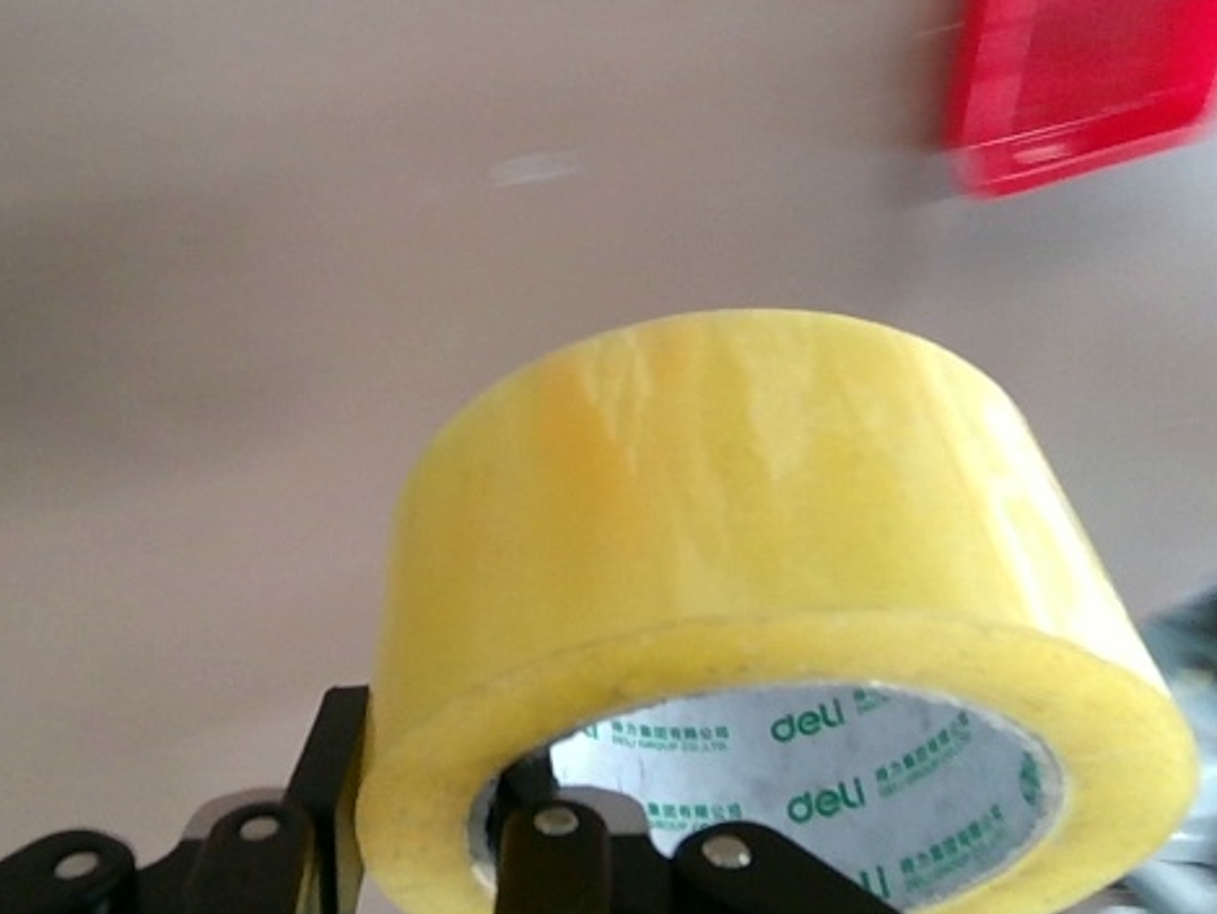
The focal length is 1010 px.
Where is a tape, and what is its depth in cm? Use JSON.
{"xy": [759, 562], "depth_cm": 9.9}
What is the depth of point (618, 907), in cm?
10.7
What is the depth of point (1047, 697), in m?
0.105
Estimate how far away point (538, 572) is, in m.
0.107
